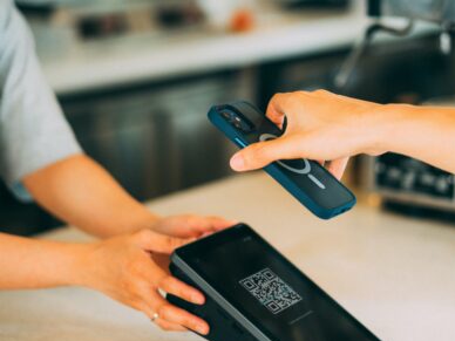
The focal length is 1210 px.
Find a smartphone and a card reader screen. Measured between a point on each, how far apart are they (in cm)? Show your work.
Smartphone: pixel (284, 170), depth ≈ 98.2 cm
Card reader screen: pixel (279, 301), depth ≈ 102.5 cm
Offset in the image plane ≈ 11.0 cm
Depth offset = 102.5 - 98.2 = 4.3 cm
Distance = √(offset in the image plane² + depth offset²) = √(11.0² + 4.3²) = 11.8 cm
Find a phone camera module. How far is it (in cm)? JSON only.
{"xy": [237, 121], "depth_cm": 101.2}
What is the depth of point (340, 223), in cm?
134.6
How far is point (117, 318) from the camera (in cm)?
111.9
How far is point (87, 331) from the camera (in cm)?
109.5
